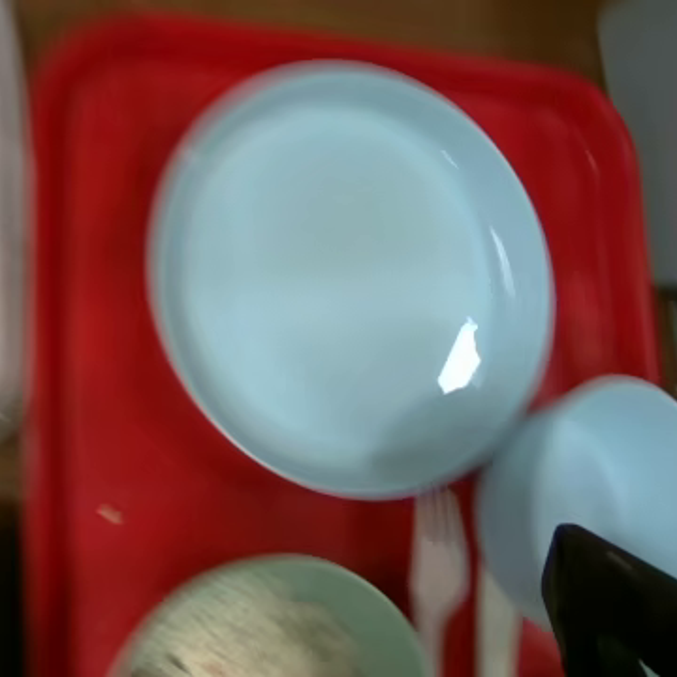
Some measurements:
the red tray at pixel 153,504 along-axis offset from the fingertips: 119 mm
the red tray at pixel 153,504 side-to-side offset from the jaws: Left: 39 mm
